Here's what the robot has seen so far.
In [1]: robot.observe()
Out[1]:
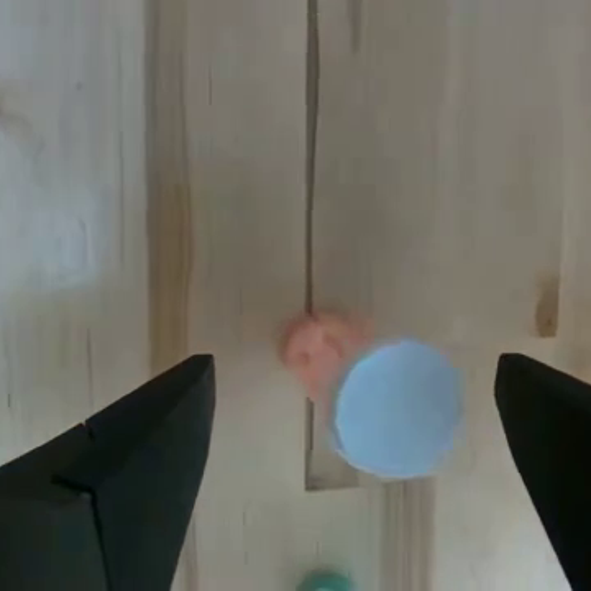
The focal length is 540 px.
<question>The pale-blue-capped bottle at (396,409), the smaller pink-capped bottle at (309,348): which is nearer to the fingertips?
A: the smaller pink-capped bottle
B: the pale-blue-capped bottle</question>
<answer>B</answer>
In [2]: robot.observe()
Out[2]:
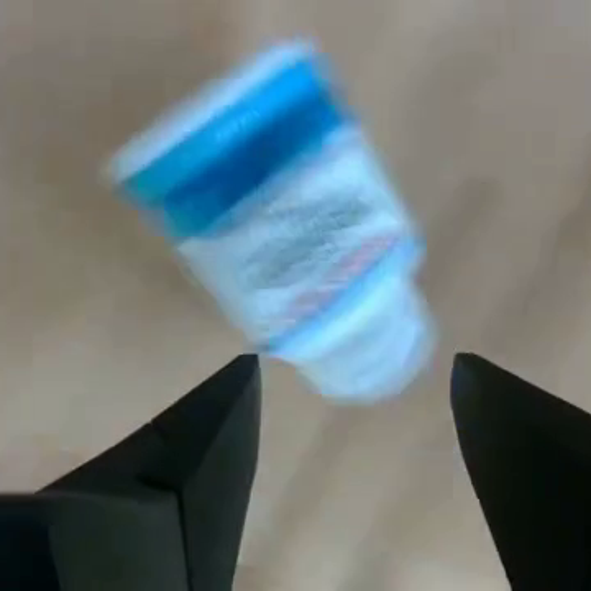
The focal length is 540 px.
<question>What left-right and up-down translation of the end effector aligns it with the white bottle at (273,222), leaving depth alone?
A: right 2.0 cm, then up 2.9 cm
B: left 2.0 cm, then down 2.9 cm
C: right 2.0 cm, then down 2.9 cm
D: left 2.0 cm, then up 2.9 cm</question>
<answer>D</answer>
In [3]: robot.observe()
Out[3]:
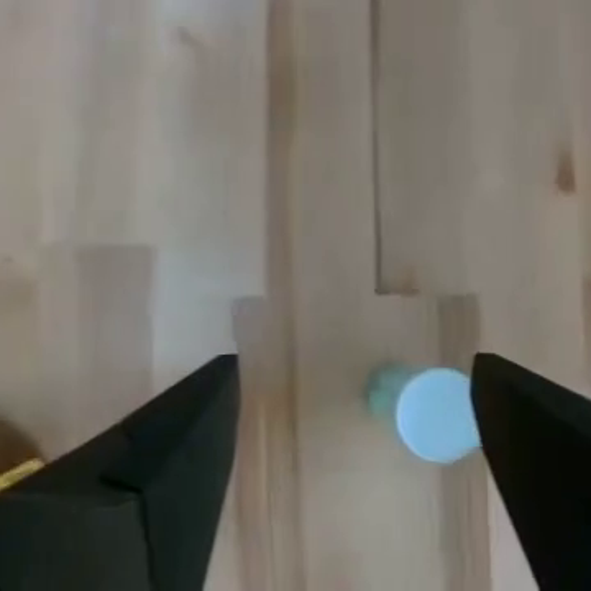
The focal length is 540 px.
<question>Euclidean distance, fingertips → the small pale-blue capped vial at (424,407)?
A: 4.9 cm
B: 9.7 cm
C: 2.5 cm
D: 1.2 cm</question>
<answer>A</answer>
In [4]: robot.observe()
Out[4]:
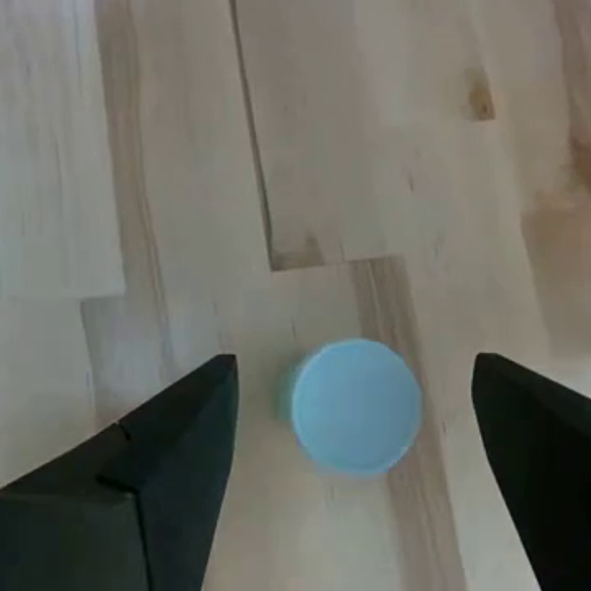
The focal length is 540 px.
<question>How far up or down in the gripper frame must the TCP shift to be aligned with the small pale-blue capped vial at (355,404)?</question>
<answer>down 0.1 cm</answer>
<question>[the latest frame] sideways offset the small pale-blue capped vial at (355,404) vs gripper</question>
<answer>left 0.3 cm</answer>
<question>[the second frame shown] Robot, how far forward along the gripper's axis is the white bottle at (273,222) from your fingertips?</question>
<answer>2.1 cm</answer>
